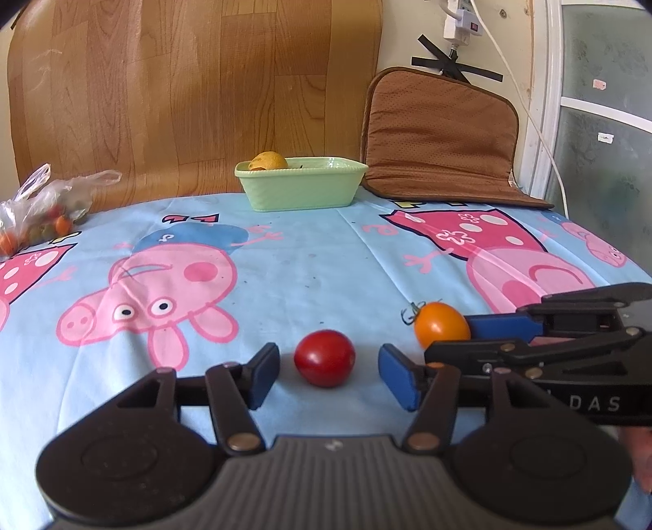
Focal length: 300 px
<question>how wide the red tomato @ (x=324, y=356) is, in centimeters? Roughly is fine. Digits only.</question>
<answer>3</answer>
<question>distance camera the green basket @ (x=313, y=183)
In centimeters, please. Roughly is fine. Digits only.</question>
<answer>35</answer>
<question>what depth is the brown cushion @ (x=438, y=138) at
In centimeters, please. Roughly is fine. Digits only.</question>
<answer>52</answer>
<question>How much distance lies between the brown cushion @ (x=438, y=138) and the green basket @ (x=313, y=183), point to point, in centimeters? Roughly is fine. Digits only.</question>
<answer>32</answer>
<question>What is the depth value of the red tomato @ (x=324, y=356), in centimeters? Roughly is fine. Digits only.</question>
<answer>14</answer>
